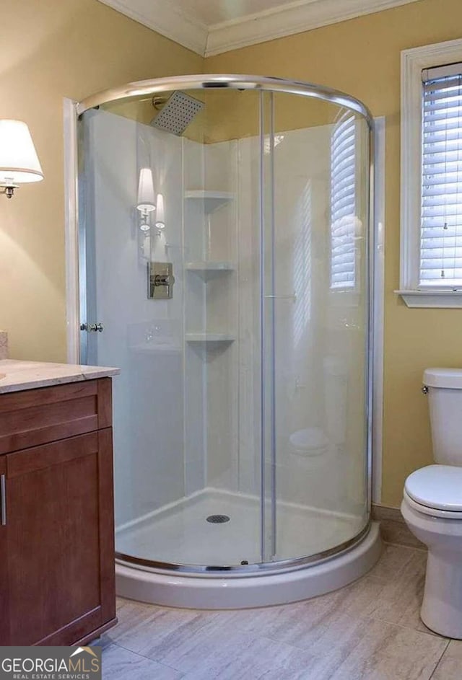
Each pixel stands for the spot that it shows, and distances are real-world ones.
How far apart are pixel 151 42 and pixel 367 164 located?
1145 mm

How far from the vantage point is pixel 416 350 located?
260 cm

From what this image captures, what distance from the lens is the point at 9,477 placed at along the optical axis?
60.7 inches

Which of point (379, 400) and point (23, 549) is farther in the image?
point (379, 400)

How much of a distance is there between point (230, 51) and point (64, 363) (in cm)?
183

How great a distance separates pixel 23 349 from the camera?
219 centimetres

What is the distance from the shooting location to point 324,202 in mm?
2451

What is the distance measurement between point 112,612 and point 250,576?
516 millimetres

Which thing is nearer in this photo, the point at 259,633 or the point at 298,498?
the point at 259,633

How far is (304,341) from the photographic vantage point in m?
2.51

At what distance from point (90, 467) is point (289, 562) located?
88 centimetres

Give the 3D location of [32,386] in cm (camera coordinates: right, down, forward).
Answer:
(-52, 12, 158)

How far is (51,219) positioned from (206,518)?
1407mm

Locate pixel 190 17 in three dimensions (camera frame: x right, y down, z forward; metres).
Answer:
(-0.19, -1.54, 2.88)

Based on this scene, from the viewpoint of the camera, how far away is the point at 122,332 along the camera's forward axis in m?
2.49

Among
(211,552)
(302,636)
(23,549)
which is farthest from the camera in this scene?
(211,552)

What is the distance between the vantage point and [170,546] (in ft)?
7.69

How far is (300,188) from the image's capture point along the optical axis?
245 cm

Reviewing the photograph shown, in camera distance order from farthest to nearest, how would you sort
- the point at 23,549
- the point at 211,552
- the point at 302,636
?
the point at 211,552 > the point at 302,636 > the point at 23,549

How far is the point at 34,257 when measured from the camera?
7.23 ft

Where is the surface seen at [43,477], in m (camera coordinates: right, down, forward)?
(-0.51, 0.37, 1.63)

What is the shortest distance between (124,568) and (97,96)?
1.77 meters

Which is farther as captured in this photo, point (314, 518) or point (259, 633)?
point (314, 518)
